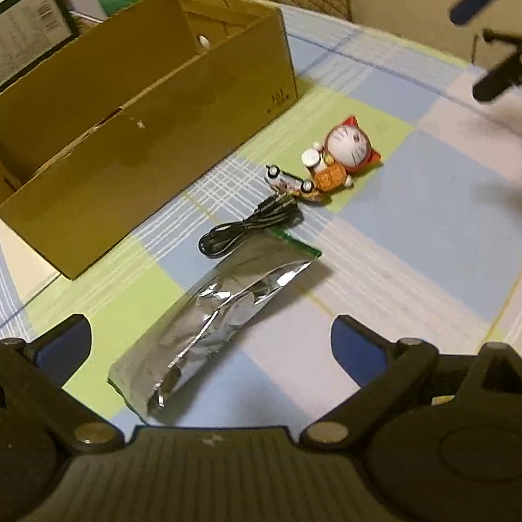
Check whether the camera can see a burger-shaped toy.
no
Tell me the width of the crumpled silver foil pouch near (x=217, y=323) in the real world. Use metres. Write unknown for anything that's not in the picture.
0.05 m or so.
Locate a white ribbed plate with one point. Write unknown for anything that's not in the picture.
unknown
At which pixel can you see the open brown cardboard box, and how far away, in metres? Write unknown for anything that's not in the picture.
(x=138, y=131), 0.33 m
